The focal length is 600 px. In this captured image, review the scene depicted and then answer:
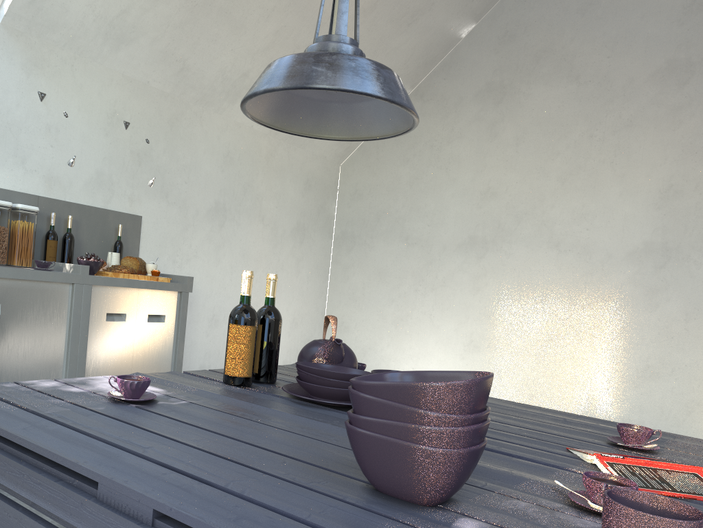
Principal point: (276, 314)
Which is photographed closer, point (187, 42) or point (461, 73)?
point (187, 42)

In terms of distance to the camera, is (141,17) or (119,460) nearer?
(119,460)

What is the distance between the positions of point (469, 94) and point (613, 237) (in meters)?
1.72

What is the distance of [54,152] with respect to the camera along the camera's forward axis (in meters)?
3.59

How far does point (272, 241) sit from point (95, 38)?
2217mm

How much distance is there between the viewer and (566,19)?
4.72m

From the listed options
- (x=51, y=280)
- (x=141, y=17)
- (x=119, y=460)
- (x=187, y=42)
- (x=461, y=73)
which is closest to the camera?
(x=119, y=460)

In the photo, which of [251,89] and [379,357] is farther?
[379,357]

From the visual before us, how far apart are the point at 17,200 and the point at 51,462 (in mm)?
2798

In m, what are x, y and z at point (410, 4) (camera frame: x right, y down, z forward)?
(1.04, -2.38, 4.60)

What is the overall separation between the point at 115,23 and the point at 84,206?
1107mm

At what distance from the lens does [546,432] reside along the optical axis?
1.60 m

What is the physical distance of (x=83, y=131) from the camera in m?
3.73

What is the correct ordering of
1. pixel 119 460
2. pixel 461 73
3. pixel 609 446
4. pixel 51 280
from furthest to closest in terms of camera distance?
pixel 461 73, pixel 51 280, pixel 609 446, pixel 119 460

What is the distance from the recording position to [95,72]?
3749mm

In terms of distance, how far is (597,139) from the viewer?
457cm

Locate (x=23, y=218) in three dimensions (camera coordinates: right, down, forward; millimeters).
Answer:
(-1409, -541, 3350)

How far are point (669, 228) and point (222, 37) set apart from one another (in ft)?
11.1

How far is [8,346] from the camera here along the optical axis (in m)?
2.93

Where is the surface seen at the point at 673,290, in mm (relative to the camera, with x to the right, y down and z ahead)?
(2809, -176, 4251)

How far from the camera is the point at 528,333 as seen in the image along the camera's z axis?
4848 mm

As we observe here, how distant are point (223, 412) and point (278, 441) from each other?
26cm

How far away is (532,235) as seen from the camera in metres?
4.85
